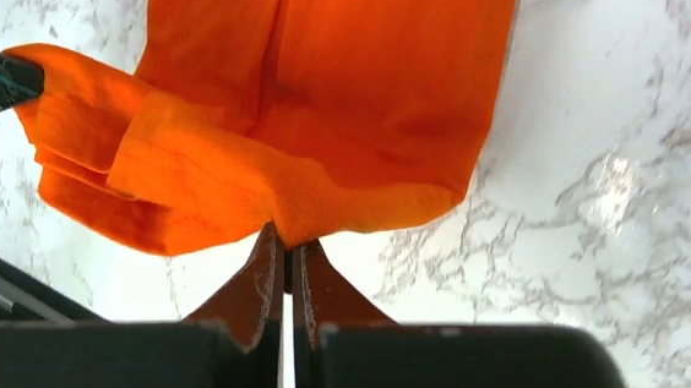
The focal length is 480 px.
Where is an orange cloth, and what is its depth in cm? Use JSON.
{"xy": [311, 93], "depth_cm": 26.1}
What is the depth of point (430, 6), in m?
0.228
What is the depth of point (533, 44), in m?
0.215
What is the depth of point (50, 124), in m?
0.212
